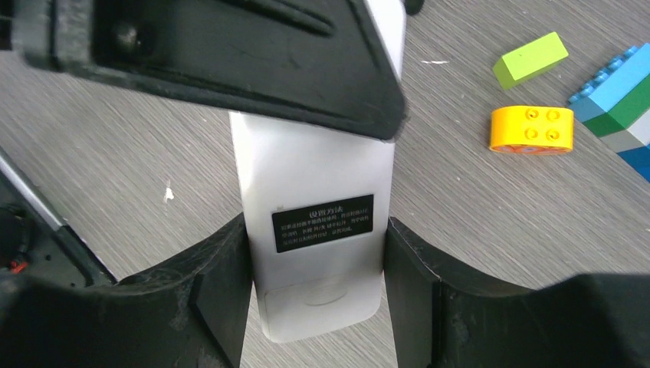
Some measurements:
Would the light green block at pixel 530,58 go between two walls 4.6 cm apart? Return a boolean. True
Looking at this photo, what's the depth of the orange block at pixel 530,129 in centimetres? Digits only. 26.2
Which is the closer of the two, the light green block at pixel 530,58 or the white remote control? white remote control
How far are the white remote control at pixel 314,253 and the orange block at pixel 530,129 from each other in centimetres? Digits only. 22.8
